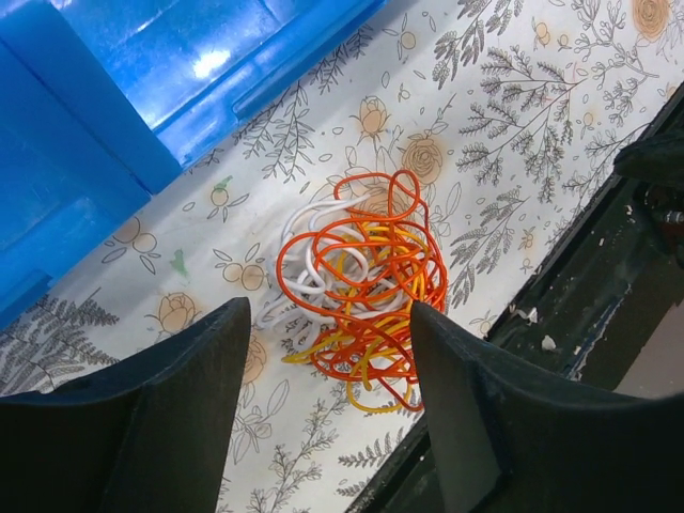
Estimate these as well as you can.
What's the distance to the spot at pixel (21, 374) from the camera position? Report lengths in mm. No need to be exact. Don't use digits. one hundred seventy-five millimetres
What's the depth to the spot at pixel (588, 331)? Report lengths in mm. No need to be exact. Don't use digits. three hundred fourteen millimetres
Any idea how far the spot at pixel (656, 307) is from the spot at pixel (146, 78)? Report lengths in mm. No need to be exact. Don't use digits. four hundred millimetres
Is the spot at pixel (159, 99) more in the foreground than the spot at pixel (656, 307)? yes
